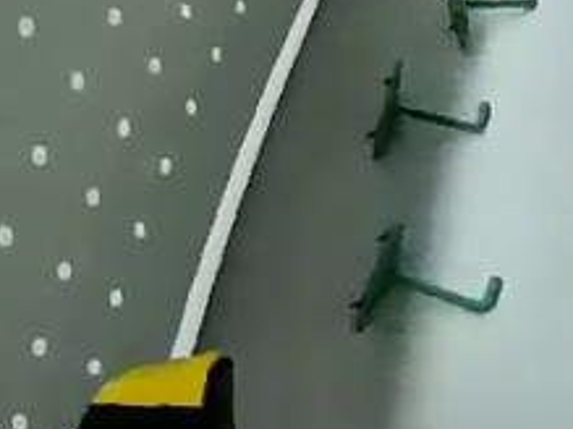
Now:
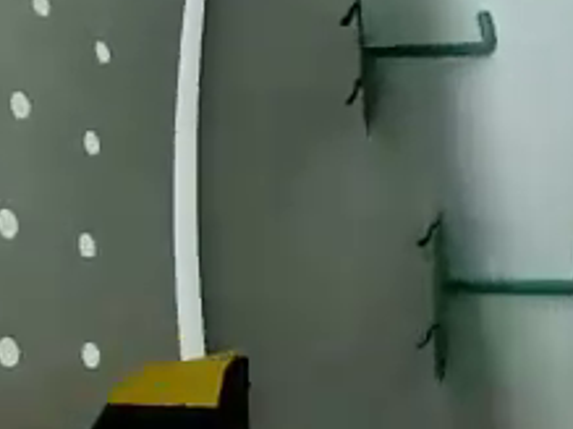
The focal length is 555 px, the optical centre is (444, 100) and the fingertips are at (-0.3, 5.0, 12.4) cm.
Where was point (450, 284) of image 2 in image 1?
[394, 275]
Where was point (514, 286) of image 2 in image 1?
[437, 291]
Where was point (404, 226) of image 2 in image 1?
[375, 227]
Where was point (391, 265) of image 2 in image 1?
[354, 246]
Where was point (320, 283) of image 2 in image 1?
[304, 246]
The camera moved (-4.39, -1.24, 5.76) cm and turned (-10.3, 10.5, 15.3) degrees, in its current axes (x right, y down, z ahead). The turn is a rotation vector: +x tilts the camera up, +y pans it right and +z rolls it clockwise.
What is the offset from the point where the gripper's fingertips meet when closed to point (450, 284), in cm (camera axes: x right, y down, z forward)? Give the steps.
In image 1: (394, 275)
Lens distortion: small
Without the rotation = (394, 275) rotated by (10.3, -10.5, -15.3) degrees = (329, 194)
Parallax in x = 329 - 450 = -121 px
Pixels from centre = 329 - 444 = -115 px
Depth = (focal length × move right - pixels from centre × move ahead) / parallax = (555 × (-4.39) - (-115) × 5.76) / (-121) = (-2436.45 - (-662.4)) / (-121) = -1774.05 / (-121) = 14.7 cm
Right of the camera ≈ 0.2 cm
Down from the camera ≈ 5.1 cm
Offset = (right, down, depth) - fingertips = (0.2, 5.1, 14.7) - (-0.3, 5.0, 12.4) = (0.5, 0.1, 2.3) cm
Would closing now pinch that exact spot? no
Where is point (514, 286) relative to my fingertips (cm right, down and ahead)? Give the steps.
In image 1: (437, 291)
Lens distortion: small
Without the rotation = (437, 291) rotated by (10.3, -10.5, -15.3) degrees = (374, 196)
Parallax in x = 374 - 514 = -140 px
Pixels from centre = 374 - 444 = -70 px
Depth = (focal length × move right - pixels from centre × move ahead) / parallax = (555 × (-4.39) - (-70) × 5.76) / (-140) = (-2436.45 - (-403.2)) / (-140) = -2033.25 / (-140) = 14.5 cm
Right of the camera ≈ 1.9 cm
Down from the camera ≈ 5.1 cm
Offset = (right, down, depth) - fingertips = (1.9, 5.1, 14.5) - (-0.3, 5.0, 12.4) = (2.2, 0.1, 2.1) cm
Would closing now pinch that exact spot? no
